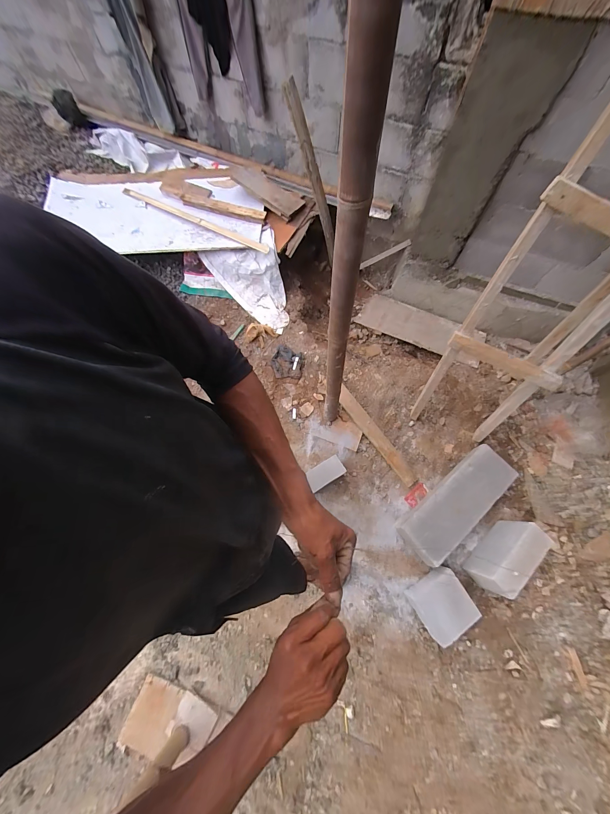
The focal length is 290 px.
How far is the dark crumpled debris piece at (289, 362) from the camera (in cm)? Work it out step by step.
Edge pixels: (284, 345), (284, 379)
Physical span: about 18.9 cm
Span in pixels = 379 - 345 = 34 px
Depth = focal length * physical span / span in pixels = 290 * 18.9 / 34 = 161.2 cm
